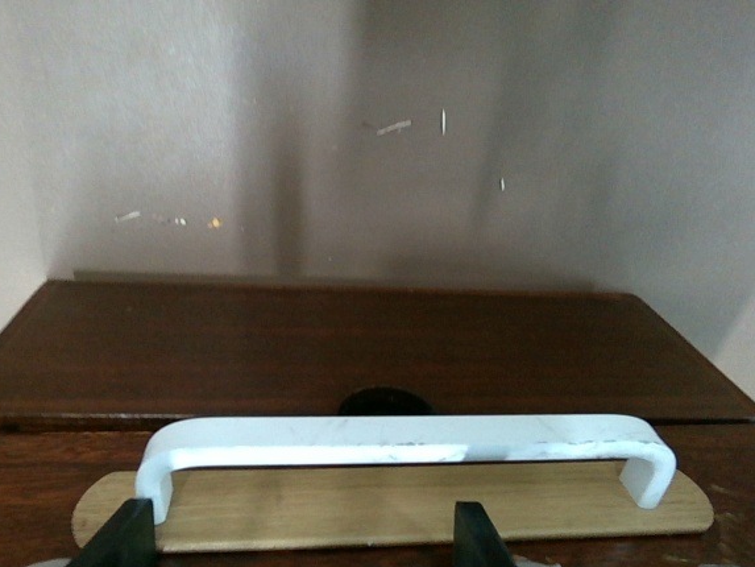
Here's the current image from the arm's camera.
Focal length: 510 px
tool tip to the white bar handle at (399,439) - 4 centimeters
